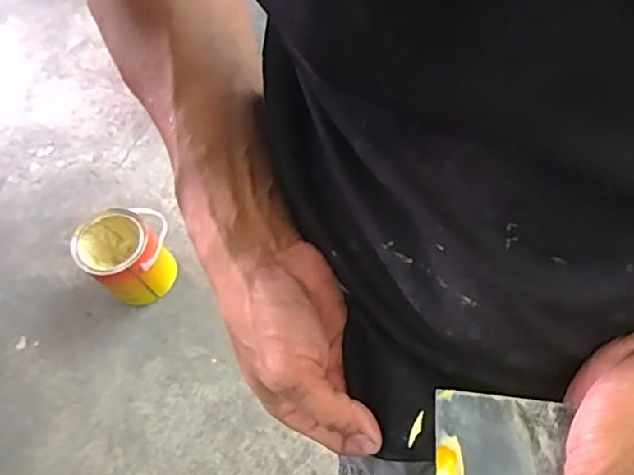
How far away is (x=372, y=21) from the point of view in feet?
0.722

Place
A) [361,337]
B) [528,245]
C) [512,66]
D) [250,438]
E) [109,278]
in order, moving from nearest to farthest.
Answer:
[512,66] → [528,245] → [361,337] → [250,438] → [109,278]

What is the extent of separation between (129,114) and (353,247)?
155.8 cm

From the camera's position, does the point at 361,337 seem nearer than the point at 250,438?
Yes

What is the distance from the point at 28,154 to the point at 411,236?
5.462 feet

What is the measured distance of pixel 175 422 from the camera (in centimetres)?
134.0

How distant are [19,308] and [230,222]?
4.394ft

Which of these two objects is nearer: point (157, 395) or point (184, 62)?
point (184, 62)

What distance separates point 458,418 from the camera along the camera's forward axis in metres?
0.319

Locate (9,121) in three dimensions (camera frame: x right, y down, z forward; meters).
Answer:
(-0.782, -0.282, 1.842)

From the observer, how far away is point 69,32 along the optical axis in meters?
2.049

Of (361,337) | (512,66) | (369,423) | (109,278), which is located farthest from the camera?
(109,278)

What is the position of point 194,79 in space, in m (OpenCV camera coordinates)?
(-0.066, -0.088, 0.387)

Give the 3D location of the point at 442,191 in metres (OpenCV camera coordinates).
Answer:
(0.061, -0.021, 0.289)

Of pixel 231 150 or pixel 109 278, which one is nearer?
pixel 231 150

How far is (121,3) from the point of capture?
1.283ft

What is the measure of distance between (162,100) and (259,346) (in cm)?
15.9

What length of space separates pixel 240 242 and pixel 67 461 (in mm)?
1191

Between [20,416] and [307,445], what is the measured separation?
2.065 ft

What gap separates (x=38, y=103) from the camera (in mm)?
1863

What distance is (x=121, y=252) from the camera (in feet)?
5.091

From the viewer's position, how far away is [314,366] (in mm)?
322

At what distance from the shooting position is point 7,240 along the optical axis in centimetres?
165.3
